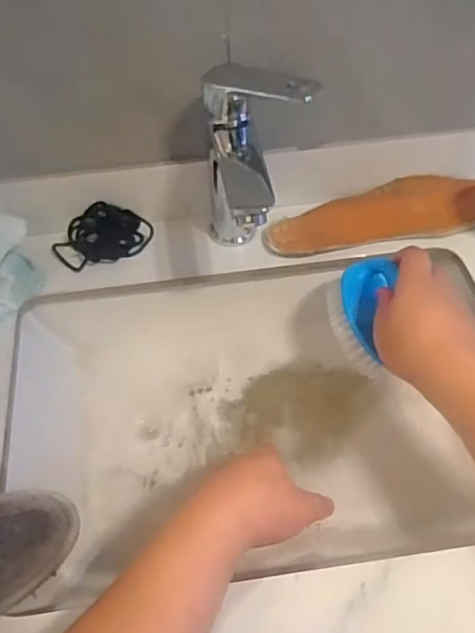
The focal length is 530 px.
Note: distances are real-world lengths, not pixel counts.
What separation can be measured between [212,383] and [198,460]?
0.288ft

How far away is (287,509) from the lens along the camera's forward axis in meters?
0.356

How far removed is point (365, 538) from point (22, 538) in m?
0.279

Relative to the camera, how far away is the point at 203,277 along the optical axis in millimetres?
545

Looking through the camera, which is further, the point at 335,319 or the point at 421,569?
the point at 335,319

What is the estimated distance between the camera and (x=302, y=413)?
1.769ft

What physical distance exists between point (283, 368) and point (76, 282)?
0.762ft

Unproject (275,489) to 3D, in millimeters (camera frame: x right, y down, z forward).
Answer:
(26, 126, 353)

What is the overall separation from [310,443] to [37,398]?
0.264 meters

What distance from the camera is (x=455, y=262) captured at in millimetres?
562

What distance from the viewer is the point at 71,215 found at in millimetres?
579

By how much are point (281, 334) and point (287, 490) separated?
24.1 cm

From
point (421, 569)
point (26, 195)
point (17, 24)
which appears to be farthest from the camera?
point (26, 195)

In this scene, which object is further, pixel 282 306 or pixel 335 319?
pixel 282 306

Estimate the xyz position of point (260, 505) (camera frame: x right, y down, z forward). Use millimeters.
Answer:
(15, 131, 337)

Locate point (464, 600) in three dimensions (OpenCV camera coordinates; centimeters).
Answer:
(14.7, 18.9, 32.0)

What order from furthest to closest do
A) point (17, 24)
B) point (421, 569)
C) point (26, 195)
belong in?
point (26, 195) > point (17, 24) > point (421, 569)

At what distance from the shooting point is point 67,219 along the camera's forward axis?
58.4 cm

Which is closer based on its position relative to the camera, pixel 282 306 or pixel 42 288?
pixel 42 288

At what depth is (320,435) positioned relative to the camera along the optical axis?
0.520m

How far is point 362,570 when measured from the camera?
0.341m

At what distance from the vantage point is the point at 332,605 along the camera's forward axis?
0.327 meters

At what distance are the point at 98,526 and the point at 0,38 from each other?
43.5cm
